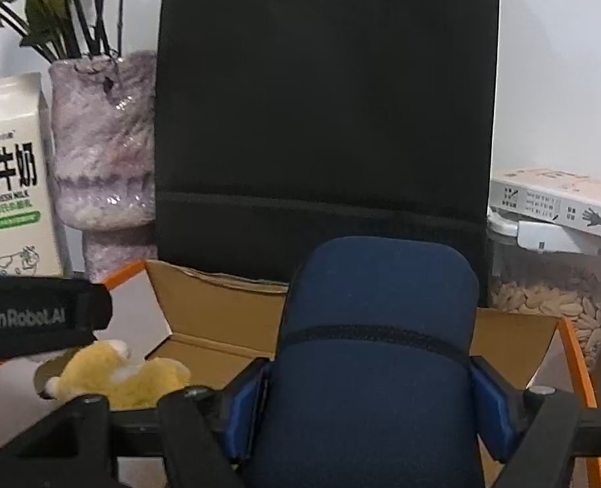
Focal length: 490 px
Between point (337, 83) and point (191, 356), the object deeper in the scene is point (191, 356).
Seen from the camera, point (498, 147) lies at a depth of 15 inches.
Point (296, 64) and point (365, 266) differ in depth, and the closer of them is point (365, 266).
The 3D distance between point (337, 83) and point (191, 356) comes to 9 inches.
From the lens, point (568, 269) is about 12 inches away.
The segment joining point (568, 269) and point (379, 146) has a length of 6 inches.
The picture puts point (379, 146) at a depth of 12 inches.
